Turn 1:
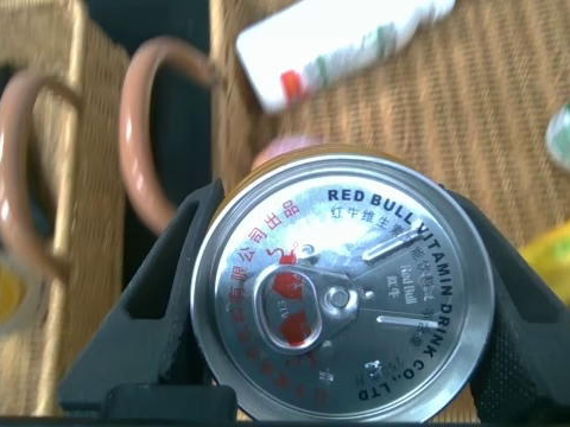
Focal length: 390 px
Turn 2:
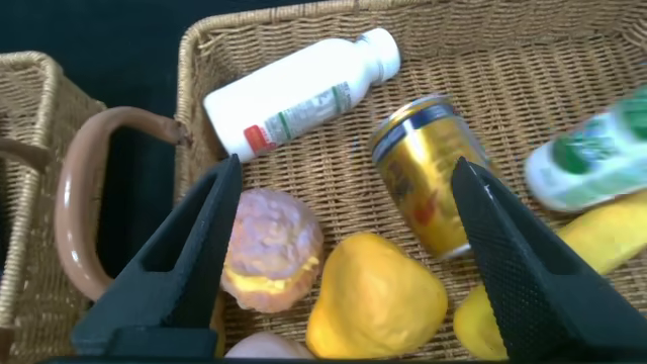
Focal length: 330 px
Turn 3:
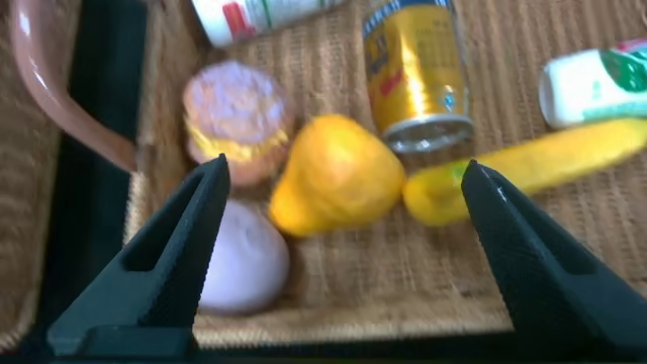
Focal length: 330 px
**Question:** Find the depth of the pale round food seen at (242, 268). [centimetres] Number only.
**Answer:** 18.0

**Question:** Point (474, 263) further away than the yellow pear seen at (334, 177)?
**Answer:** Yep

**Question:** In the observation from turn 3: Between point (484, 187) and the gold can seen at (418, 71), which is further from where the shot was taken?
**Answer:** gold can seen at (418, 71)

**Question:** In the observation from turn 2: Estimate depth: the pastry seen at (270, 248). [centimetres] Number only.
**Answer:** 18.9

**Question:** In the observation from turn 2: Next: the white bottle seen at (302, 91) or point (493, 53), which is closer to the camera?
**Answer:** white bottle seen at (302, 91)

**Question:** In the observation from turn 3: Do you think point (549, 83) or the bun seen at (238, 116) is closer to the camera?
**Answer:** bun seen at (238, 116)

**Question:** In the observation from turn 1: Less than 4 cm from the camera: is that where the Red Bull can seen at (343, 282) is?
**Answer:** Nope

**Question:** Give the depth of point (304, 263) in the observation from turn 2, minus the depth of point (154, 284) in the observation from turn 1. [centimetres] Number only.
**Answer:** 10.6

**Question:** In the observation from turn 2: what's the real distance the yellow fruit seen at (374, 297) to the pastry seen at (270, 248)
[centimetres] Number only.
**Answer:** 6.4

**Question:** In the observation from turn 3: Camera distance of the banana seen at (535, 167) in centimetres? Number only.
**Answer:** 21.0

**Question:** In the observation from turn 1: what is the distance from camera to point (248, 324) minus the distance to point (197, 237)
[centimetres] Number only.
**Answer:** -2.1

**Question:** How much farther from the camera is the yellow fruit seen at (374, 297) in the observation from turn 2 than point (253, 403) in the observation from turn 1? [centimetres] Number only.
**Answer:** 8.8

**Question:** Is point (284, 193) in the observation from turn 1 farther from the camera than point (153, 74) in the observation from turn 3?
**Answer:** Nope

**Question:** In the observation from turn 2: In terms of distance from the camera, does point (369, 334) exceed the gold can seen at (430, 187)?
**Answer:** Nope

